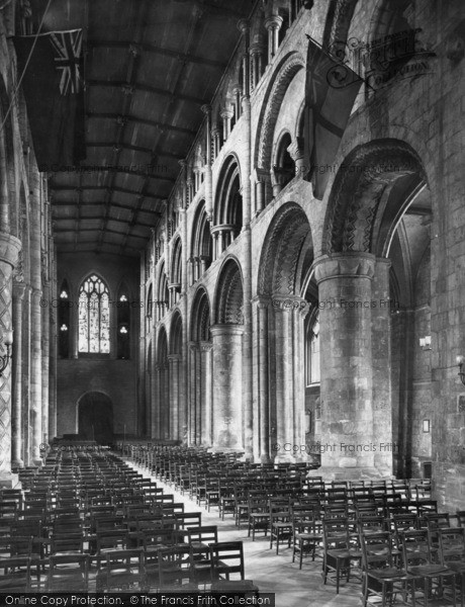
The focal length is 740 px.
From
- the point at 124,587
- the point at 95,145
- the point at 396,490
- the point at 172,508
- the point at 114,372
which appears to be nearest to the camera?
the point at 124,587

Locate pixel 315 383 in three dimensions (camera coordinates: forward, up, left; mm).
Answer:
(40562, -4390, -4556)

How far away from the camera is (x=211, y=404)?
124 ft

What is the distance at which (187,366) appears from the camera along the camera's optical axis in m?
39.6

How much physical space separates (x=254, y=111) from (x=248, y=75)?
2085mm

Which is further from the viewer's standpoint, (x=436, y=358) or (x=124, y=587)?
(x=436, y=358)

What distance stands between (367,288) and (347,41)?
6.46 m

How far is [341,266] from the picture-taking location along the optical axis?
19.5 metres

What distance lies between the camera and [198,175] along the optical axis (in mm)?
38469

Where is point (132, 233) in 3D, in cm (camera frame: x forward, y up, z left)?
(5459, 517, 732)

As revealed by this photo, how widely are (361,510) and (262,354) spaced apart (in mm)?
13848

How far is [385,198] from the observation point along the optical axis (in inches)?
759

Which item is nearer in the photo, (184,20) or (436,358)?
(436,358)

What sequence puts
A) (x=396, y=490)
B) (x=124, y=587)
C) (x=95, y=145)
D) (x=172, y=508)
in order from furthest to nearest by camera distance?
(x=95, y=145) > (x=396, y=490) > (x=172, y=508) > (x=124, y=587)

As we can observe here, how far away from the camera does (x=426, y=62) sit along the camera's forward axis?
48.5 ft

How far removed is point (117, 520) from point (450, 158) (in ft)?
28.5

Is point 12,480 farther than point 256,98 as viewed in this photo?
No

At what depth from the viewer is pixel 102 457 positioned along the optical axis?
2864cm

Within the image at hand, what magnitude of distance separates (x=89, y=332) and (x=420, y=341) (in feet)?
121

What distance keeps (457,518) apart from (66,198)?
39290 mm

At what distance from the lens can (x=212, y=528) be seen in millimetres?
10016

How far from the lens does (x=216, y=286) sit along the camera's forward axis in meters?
33.2

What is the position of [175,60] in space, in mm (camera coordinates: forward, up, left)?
(30734, 10063, 2364)
